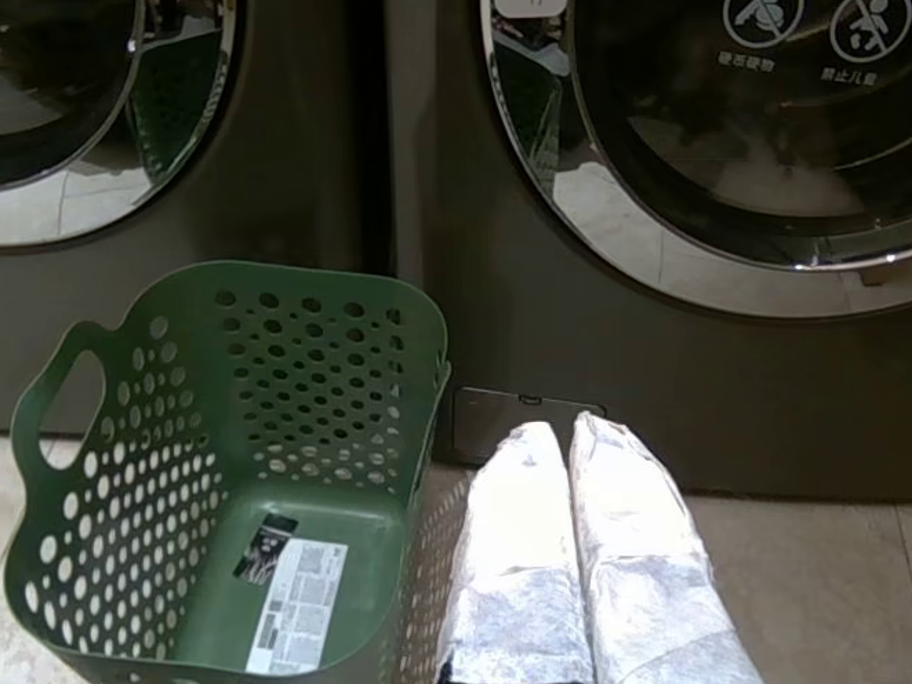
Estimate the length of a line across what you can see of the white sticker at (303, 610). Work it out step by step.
Actual size ≈ 6.9 cm
Opposite edges: (266, 601), (330, 617)
Size in the image = √((330 - 266)² + (617 - 601)²) = 66 px
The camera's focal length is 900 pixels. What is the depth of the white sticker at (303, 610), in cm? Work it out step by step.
Distance = focal length · actual size / size in the image = 900 · 6.9 / 66 = 94.1 cm
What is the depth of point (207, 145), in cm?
73.5
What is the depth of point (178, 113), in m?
0.707
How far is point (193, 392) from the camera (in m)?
0.871
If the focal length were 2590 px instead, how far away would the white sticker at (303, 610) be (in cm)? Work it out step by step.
Distance = focal length · actual size / size in the image = 2590 · 6.9 / 66 = 270.8 cm
